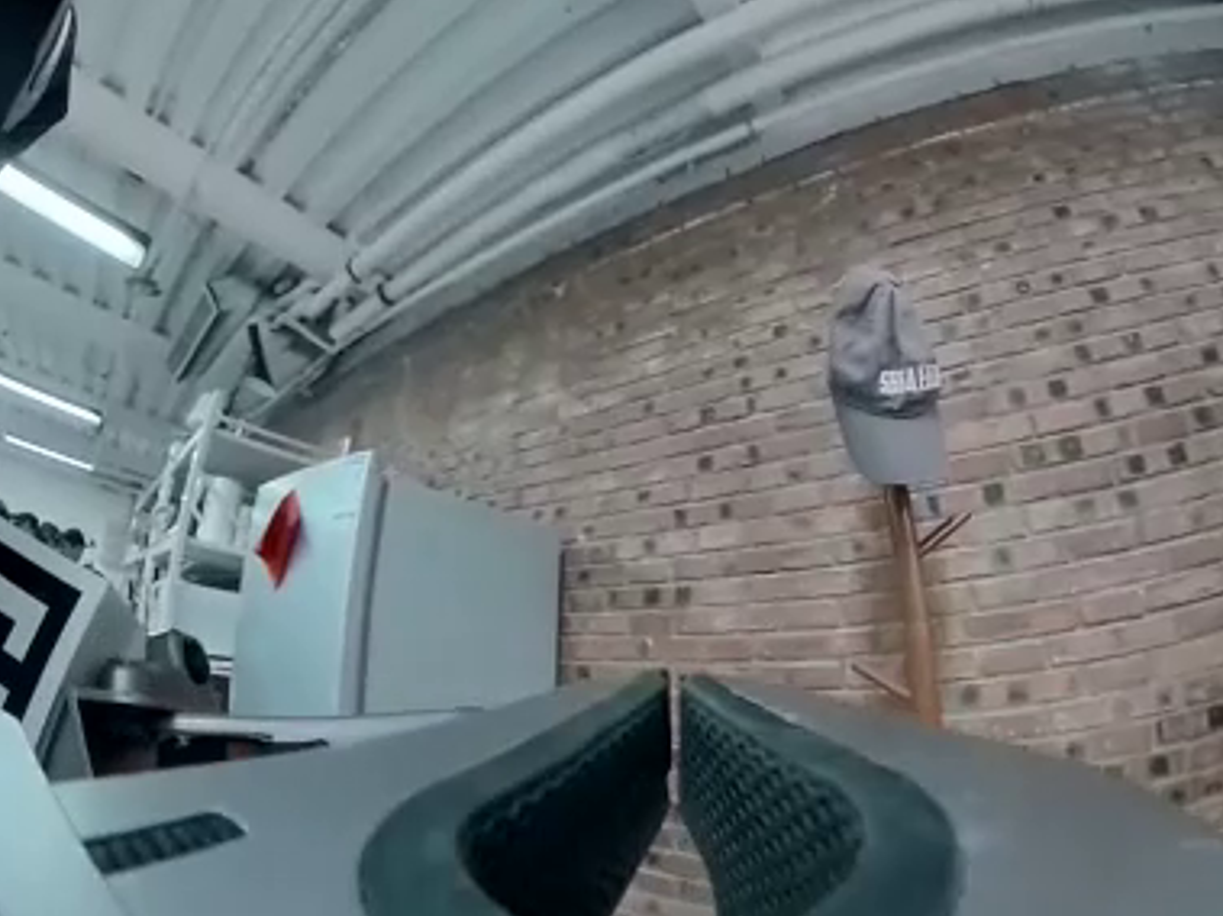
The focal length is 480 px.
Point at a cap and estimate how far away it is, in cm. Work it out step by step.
Pixel: (879, 353)
Endpoints: (830, 382), (939, 374)
Apparent span = √((939 - 830)² + (382 - 374)²) = 109 px
Real span ≈ 12.5 cm
Depth = focal length × real span / apparent span = 480 × 12.5 / 109 = 55.0 cm
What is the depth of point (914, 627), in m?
0.511
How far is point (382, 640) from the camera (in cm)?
69.1
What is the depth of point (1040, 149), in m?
0.952
